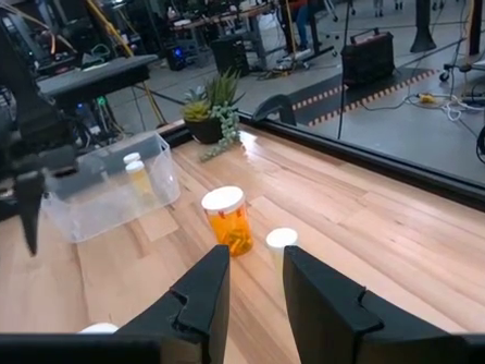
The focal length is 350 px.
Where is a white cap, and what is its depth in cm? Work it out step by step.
Location: (223, 199)
Endpoints: (202, 199), (244, 199)
Span in the image = 244 − 202 = 42 px
Physical span ≈ 4.7 cm
Depth = focal length × physical span ÷ span in the image = 350 × 4.7 ÷ 42 = 39.2 cm
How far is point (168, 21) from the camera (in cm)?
424.2
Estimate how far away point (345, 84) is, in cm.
342.4
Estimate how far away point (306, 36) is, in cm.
428.9
